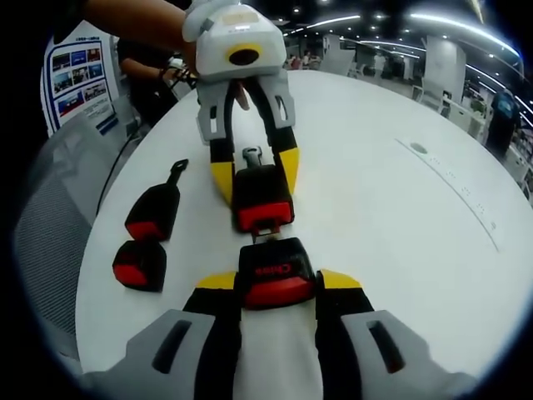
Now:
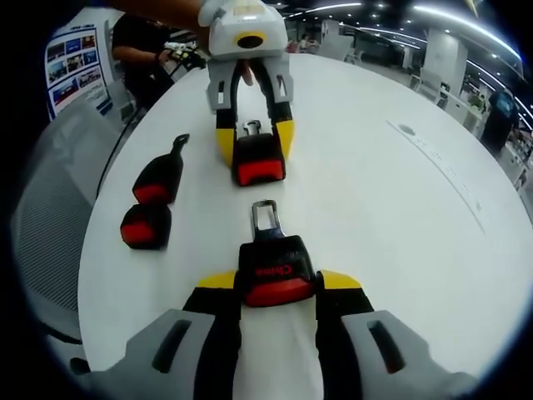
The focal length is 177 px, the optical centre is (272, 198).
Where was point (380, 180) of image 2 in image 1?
[395, 212]
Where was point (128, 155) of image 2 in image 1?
[126, 179]
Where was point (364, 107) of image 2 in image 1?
[372, 126]
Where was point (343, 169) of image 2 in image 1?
[355, 202]
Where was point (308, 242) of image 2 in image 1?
hidden
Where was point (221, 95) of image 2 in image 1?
[213, 122]
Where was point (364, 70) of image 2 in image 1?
[368, 84]
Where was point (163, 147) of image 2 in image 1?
[161, 174]
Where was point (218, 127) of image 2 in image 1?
[213, 160]
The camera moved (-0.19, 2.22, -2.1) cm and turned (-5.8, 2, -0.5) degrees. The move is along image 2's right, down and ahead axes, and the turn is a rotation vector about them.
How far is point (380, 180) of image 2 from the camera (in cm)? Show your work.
In image 1: (395, 212)
Lens distortion: too large to triangulate
Estimated depth ~ 18.8 cm
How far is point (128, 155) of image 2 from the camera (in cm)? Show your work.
In image 1: (126, 179)
Lens distortion: too large to triangulate
Estimated depth ~ 27.4 cm
